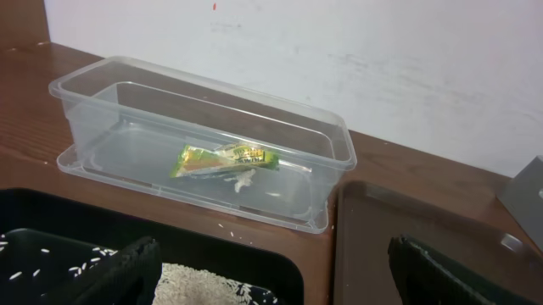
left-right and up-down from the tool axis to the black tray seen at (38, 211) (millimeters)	207 left; 80 down
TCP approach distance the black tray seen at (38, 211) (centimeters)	12
